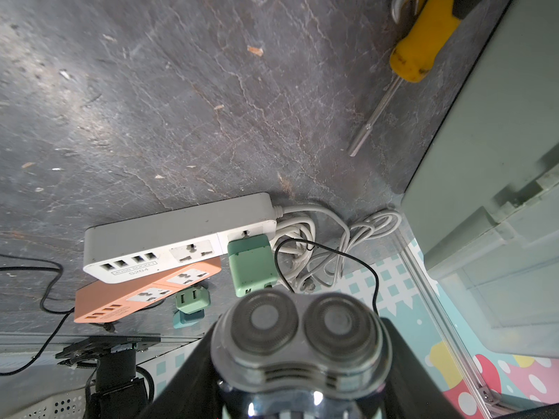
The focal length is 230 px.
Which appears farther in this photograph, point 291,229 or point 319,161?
point 291,229

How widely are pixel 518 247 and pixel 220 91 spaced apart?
270 millimetres

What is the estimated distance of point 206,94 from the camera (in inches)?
5.57

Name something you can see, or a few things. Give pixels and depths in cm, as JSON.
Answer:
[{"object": "white power strip", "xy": [179, 239], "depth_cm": 21.0}, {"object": "green charger", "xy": [251, 263], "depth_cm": 22.6}, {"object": "electric shaver", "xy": [297, 326], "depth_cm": 6.5}]

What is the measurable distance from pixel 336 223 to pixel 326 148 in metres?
0.178

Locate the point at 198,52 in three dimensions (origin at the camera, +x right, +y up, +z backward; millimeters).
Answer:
(-41, 76, -123)

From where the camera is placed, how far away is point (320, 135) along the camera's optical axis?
19.7 cm

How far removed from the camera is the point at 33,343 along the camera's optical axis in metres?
0.372

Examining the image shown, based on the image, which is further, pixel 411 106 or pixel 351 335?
pixel 411 106

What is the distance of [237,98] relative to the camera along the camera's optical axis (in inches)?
5.85

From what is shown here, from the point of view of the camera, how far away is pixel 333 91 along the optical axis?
164mm

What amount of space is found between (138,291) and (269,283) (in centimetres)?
14.5

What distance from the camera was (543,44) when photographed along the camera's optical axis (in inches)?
4.66

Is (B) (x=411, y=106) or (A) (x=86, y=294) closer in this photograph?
(B) (x=411, y=106)

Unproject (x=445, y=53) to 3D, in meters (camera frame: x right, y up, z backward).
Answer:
(0.126, 0.110, -0.163)

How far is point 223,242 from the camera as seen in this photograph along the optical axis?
0.763 feet

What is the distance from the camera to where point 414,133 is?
0.760ft

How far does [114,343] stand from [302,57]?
0.579 m
